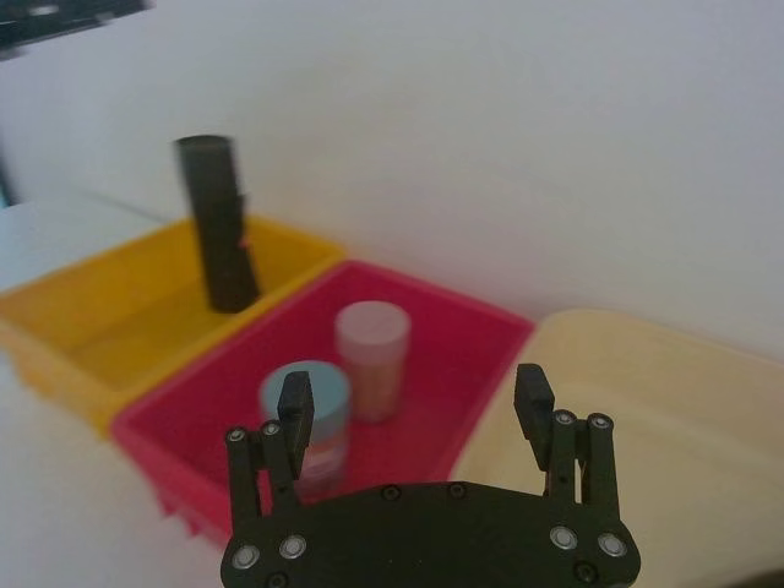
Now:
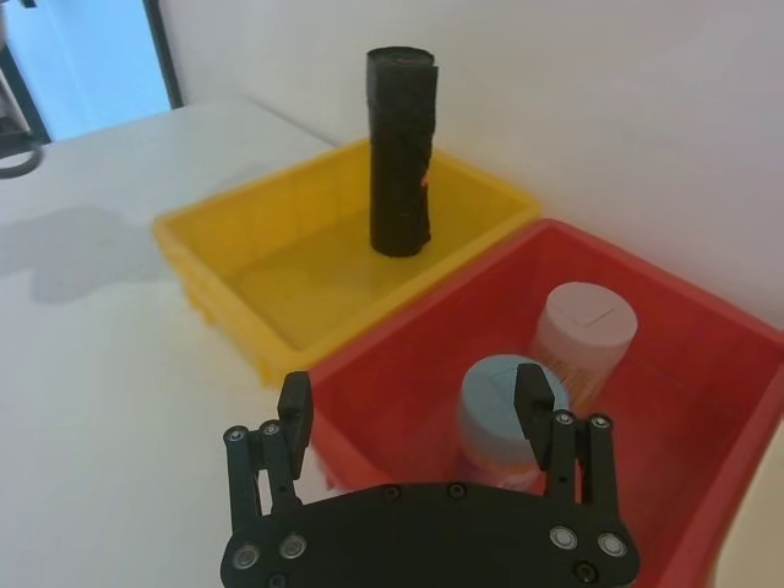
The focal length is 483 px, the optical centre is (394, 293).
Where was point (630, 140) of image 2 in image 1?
[401, 192]
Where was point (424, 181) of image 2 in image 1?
[242, 243]
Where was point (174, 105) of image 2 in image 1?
[7, 204]
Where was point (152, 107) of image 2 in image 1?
out of view
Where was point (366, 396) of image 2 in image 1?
[196, 425]
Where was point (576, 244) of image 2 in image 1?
[372, 276]
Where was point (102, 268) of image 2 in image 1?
out of view
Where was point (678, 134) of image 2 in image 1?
[431, 184]
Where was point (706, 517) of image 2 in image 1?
[450, 448]
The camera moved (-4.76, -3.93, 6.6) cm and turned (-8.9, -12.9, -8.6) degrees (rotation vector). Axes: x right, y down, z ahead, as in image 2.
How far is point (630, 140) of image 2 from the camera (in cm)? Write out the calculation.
Same point in image 1: (401, 192)
Lens distortion: small
With the camera's turn undone = (401, 192) rotated by (8.9, 12.9, 8.6) degrees = (537, 116)
Disparity in x = 537 - 630 = -93 px
Pixels from centre = 537 - 394 = 143 px
Depth = (focal length · move right - pixels from centre · move ahead) / disparity = (483 · (-4.76) - 143 · 6.6) / (-93) = (-2299.08 - 943.8) / (-93) = -3242.88 / (-93) = 34.9 cm
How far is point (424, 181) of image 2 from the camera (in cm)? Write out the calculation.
Same point in image 1: (242, 243)
Lens distortion: small
With the camera's turn undone = (242, 243) rotated by (8.9, 12.9, 8.6) degrees = (367, 155)
Disparity in x = 367 - 424 = -57 px
Pixels from centre = 367 - 394 = -27 px
Depth = (focal length · move right - pixels from centre · move ahead) / disparity = (483 · (-4.76) - (-27) · 6.6) / (-57) = (-2299.08 - (-178.2)) / (-57) = -2120.88 / (-57) = 37.2 cm
